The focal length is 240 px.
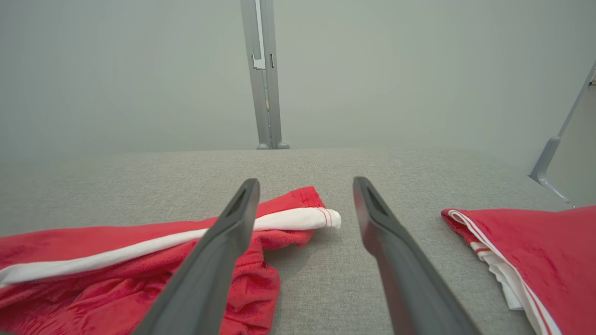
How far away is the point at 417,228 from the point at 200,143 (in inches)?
27.24

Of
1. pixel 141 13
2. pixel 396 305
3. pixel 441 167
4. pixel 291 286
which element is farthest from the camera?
pixel 141 13

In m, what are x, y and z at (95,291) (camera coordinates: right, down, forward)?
(-0.146, 0.090, 0.164)

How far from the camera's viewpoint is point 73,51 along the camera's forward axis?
2.009ft

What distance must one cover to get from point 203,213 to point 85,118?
0.73 m

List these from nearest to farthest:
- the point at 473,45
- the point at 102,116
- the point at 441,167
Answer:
the point at 441,167
the point at 473,45
the point at 102,116

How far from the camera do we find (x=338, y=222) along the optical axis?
9.56 inches

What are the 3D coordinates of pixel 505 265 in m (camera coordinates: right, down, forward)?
(0.184, 0.087, 0.204)

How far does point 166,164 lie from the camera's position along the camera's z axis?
40.4 centimetres

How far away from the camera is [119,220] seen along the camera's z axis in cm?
27.6

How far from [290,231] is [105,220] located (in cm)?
23.0

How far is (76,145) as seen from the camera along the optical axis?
29.89 inches

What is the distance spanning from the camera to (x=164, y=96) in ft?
2.24

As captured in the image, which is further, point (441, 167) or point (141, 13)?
point (141, 13)

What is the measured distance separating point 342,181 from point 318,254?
0.439 feet

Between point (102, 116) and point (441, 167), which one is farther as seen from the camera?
point (102, 116)

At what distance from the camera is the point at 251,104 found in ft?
2.31

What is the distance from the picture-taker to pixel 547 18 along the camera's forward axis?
1.928ft

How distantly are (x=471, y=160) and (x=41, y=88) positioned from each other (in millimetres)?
1115

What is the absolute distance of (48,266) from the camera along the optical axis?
15.8 centimetres

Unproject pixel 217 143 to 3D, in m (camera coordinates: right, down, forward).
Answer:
(-0.259, -0.078, 0.767)

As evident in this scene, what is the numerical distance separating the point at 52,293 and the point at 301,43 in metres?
0.65
